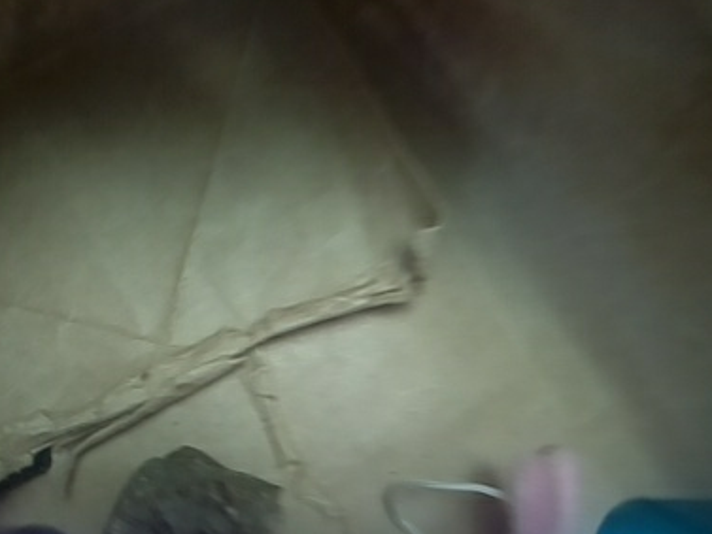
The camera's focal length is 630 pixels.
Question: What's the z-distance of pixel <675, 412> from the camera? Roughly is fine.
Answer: 15 cm

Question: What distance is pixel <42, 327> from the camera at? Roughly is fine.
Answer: 14 cm

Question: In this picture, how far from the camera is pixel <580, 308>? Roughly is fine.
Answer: 16 cm

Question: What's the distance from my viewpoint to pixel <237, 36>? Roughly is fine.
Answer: 16 cm

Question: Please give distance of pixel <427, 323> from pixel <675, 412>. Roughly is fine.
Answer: 7 cm

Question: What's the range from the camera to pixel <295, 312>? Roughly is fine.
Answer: 14 cm

